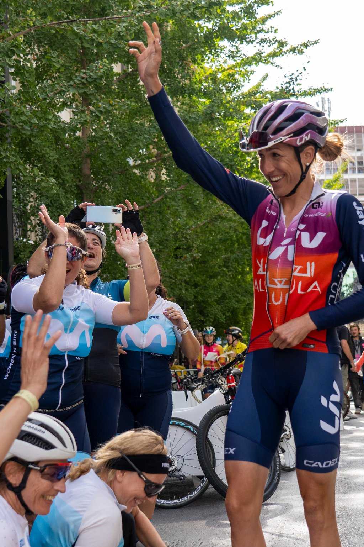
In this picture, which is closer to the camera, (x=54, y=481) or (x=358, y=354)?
(x=54, y=481)

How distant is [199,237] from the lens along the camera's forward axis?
808 inches

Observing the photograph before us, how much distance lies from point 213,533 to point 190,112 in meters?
12.9

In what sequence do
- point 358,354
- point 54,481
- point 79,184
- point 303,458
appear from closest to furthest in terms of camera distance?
point 54,481, point 303,458, point 79,184, point 358,354

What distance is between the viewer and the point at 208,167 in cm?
426

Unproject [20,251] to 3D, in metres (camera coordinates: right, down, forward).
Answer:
(-3.02, -0.41, 17.84)

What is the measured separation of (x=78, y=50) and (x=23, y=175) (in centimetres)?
416

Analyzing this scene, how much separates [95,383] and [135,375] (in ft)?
2.56

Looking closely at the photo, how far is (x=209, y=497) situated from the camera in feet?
28.9

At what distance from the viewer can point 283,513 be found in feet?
24.9

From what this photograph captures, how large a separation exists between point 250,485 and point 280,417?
361 millimetres

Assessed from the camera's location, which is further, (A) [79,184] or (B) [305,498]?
(A) [79,184]

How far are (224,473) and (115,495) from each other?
4.32m

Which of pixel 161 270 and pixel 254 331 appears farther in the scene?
pixel 161 270

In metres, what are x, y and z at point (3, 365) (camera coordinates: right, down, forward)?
(-1.28, 0.66, 6.85)

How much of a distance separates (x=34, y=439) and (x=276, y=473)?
206 inches

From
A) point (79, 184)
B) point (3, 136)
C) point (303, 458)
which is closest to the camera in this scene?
point (303, 458)

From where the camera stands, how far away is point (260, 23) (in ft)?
74.0

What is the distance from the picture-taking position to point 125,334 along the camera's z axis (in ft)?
22.2

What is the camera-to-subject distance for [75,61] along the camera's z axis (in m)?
16.6

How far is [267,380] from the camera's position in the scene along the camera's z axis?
12.9ft

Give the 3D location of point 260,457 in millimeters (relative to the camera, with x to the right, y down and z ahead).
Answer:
(316, 743, 3876)

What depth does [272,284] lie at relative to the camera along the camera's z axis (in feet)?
13.1
